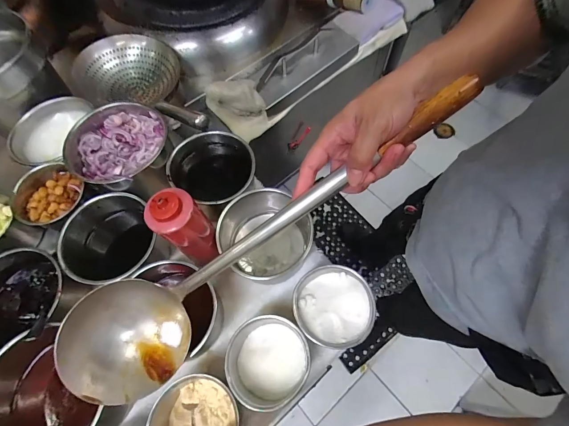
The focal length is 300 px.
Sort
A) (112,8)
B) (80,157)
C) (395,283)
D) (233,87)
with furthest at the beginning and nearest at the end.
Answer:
1. (395,283)
2. (112,8)
3. (233,87)
4. (80,157)

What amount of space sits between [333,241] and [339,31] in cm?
81.5

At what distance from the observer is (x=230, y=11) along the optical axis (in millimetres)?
673

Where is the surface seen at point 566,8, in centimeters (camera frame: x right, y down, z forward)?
(28.2, -20.4, 30.0)

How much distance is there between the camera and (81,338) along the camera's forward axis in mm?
337

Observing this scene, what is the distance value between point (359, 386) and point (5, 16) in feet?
4.479

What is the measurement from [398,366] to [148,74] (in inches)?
47.75

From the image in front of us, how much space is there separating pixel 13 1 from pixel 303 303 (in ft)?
2.981

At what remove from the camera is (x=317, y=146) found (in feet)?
0.997

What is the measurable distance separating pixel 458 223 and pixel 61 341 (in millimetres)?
479

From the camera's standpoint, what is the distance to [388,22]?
0.722 meters

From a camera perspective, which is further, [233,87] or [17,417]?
[233,87]

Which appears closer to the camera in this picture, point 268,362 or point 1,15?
point 268,362

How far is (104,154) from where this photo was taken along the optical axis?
523 mm

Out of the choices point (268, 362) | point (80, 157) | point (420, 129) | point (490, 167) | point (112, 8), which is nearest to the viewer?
point (420, 129)

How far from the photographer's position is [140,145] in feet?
1.722

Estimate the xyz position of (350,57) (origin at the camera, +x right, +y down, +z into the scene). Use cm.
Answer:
(15.9, -37.4, 72.2)

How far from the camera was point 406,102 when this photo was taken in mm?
273

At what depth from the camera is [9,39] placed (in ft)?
1.829

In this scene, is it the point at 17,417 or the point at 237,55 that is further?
the point at 237,55

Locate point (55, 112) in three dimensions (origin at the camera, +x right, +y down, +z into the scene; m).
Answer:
(-0.439, -0.193, 0.577)

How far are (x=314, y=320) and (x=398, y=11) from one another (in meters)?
0.727

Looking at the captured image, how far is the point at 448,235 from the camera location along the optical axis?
39.1 centimetres
